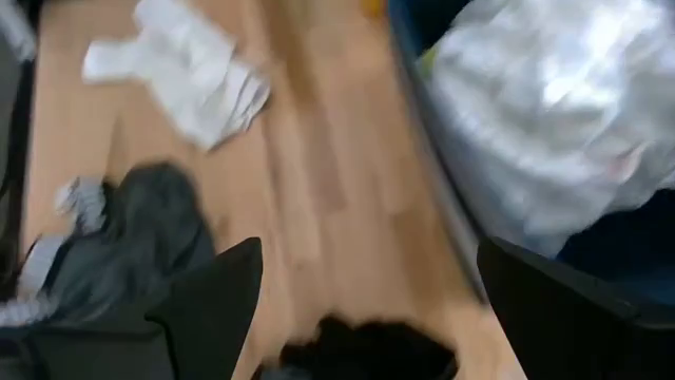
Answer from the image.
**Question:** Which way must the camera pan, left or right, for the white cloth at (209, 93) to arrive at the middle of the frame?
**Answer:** left

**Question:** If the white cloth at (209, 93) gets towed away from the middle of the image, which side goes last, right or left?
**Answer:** right

